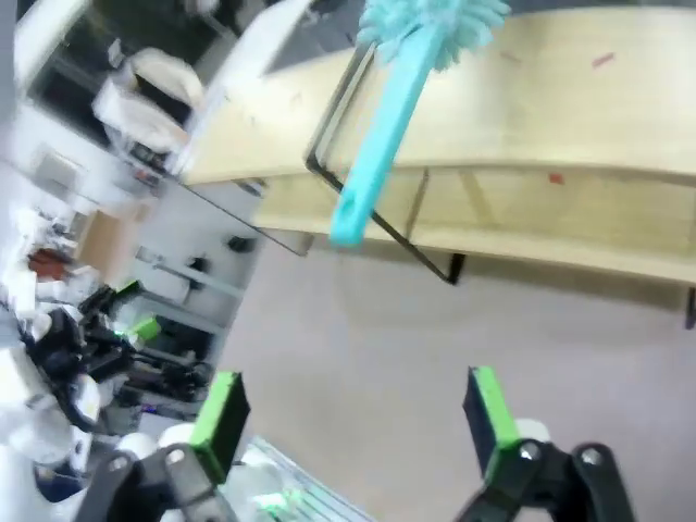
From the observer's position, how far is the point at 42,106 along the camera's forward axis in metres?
4.22

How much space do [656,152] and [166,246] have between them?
3.90m

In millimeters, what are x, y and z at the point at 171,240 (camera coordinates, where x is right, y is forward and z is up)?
(-1717, 3554, 265)

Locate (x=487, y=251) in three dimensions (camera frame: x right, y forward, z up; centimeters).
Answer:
(16.8, 45.0, 2.0)

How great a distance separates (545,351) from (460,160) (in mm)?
353

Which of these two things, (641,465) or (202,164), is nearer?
(641,465)

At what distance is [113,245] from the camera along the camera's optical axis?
6.833 ft

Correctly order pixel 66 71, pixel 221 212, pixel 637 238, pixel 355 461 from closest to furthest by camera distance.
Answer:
pixel 637 238, pixel 355 461, pixel 221 212, pixel 66 71

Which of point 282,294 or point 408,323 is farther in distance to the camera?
point 282,294

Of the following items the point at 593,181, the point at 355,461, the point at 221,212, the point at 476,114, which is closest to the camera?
the point at 476,114

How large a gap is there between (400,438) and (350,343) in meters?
0.21

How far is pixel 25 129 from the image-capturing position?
4.13 m

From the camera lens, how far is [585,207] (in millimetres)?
386

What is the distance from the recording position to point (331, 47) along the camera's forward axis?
9.800ft

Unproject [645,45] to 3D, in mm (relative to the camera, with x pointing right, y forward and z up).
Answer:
(246, 216, 184)

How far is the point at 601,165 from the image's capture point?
21.7 centimetres

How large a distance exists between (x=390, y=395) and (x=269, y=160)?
0.43 m

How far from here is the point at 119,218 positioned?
2.19 m

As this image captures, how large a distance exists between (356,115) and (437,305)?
0.36 metres

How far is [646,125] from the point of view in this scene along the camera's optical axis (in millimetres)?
203

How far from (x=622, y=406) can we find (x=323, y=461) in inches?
20.69

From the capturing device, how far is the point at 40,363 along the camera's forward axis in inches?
14.05

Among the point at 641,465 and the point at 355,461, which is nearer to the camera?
the point at 641,465
